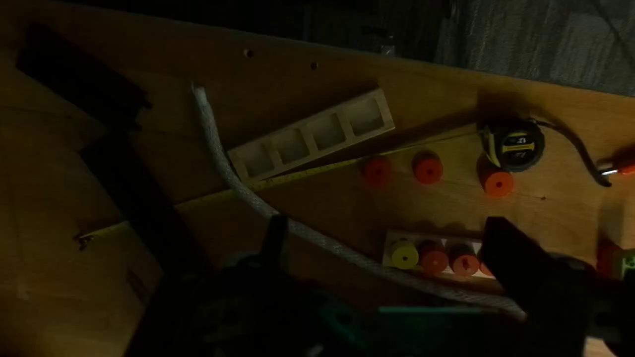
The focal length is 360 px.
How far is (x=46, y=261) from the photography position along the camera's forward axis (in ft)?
1.865

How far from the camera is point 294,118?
0.471 meters

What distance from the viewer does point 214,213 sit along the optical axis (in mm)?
525

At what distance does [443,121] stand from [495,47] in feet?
3.044

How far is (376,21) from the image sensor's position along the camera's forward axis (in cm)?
118.6

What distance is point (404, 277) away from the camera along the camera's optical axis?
20.57 inches

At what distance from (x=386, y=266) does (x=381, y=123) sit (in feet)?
0.681

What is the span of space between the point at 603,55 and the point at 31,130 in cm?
152.7

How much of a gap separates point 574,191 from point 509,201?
0.268ft

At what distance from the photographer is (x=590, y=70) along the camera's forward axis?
1208 millimetres

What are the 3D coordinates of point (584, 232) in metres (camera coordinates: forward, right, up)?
(0.497, 0.361, -0.071)

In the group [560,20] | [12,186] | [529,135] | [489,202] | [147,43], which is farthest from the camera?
[560,20]

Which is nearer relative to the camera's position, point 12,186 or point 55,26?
point 55,26

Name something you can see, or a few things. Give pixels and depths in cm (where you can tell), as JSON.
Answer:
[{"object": "peg board", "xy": [416, 238], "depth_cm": 50.7}, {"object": "wooden tray", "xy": [308, 136], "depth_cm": 46.5}, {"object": "braided rope", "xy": [325, 243]}, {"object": "round yellow disc", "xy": [404, 254], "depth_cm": 49.2}, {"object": "tape measure", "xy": [518, 147], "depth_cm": 42.9}]

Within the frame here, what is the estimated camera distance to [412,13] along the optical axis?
3.853 ft

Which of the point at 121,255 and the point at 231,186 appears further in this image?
the point at 121,255

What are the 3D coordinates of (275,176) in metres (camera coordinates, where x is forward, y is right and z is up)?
(0.492, -0.060, 0.005)

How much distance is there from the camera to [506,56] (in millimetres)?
1210
